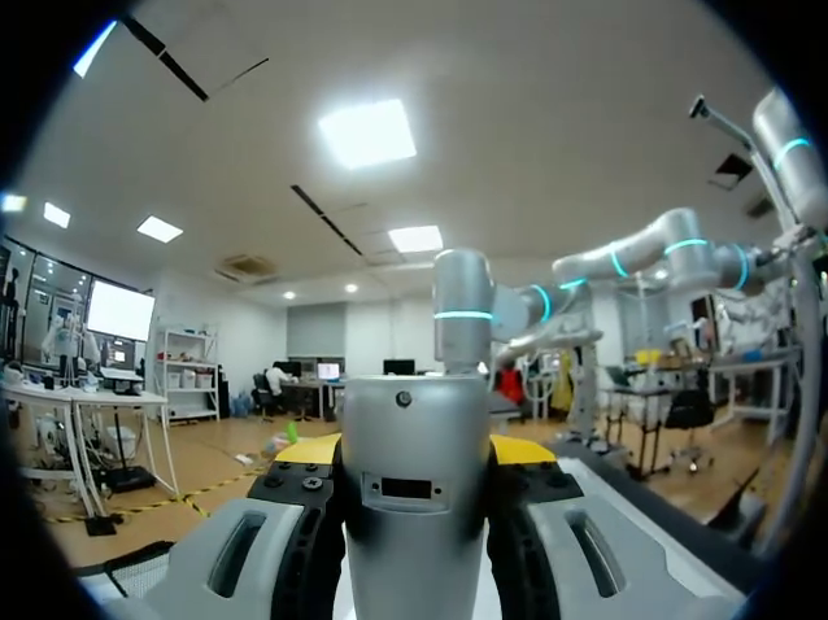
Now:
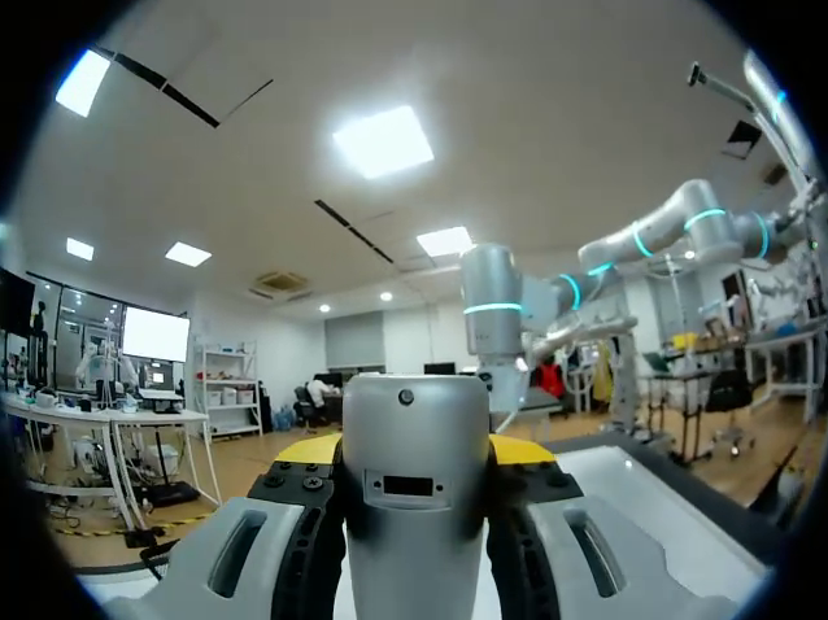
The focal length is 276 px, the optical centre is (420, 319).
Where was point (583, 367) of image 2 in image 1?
[543, 374]
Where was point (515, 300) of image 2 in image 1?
[488, 309]
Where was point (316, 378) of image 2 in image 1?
[275, 365]
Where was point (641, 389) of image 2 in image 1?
[601, 401]
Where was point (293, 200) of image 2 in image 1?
[270, 183]
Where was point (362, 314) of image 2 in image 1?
[326, 304]
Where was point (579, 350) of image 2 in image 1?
[540, 358]
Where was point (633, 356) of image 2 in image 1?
[595, 368]
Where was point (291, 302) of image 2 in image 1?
[256, 287]
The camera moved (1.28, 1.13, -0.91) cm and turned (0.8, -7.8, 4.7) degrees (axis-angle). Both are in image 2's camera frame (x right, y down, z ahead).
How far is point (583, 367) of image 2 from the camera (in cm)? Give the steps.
In image 1: (543, 374)
Lens distortion: too large to triangulate
Depth ≈ 416.7 cm
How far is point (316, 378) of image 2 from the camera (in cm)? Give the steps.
In image 1: (275, 365)
Lens distortion: too large to triangulate
Depth ≈ 545.2 cm
